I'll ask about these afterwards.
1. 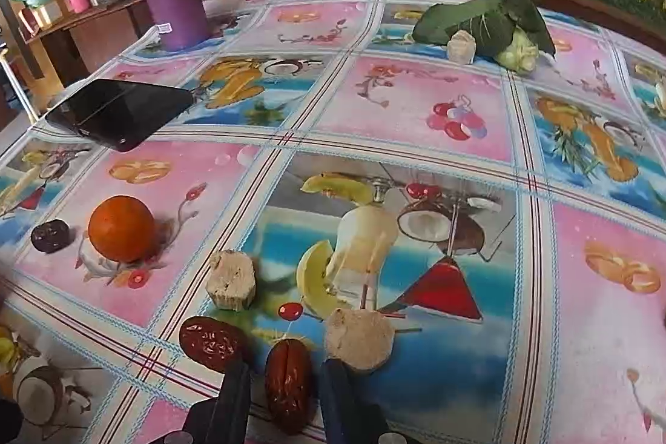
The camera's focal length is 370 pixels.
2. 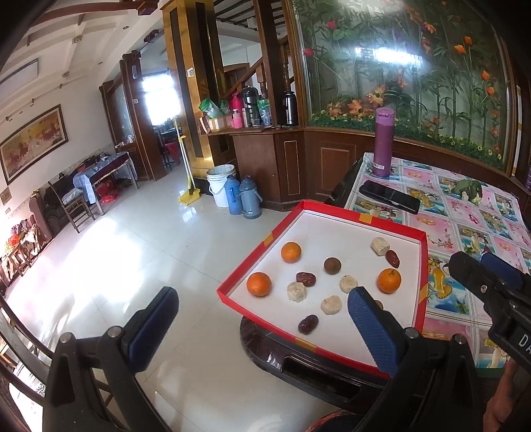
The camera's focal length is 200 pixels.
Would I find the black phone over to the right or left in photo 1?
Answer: left
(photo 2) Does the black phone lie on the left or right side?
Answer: right
